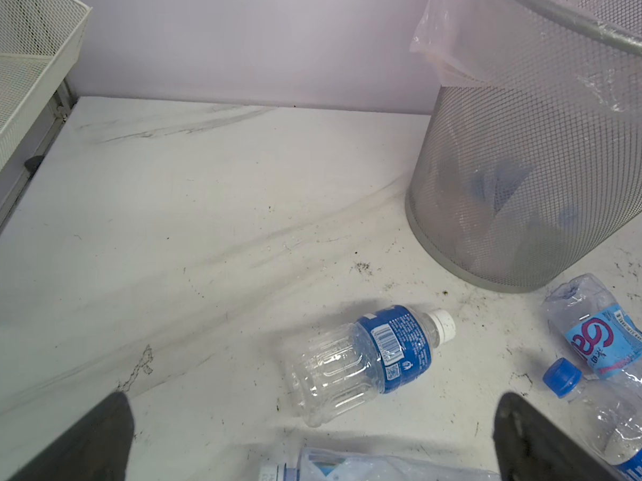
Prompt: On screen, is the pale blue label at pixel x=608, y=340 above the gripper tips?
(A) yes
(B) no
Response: (A) yes

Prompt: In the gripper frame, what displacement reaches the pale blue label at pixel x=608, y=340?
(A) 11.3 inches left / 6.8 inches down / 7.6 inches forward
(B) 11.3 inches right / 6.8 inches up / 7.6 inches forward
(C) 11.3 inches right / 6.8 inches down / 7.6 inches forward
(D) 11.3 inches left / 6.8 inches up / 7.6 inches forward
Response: (C) 11.3 inches right / 6.8 inches down / 7.6 inches forward

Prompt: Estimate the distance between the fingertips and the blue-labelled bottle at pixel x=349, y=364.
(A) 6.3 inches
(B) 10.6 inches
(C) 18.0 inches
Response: (B) 10.6 inches

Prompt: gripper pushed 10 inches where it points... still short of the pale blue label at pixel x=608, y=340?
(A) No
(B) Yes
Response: (A) No

